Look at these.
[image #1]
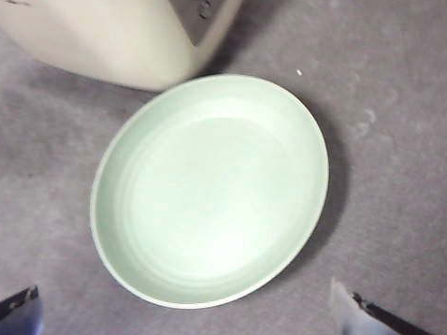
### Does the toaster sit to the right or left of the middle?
left

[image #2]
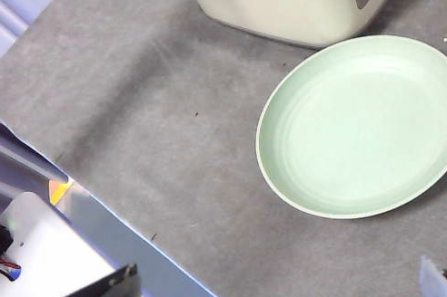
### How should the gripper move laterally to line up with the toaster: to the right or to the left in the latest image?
right

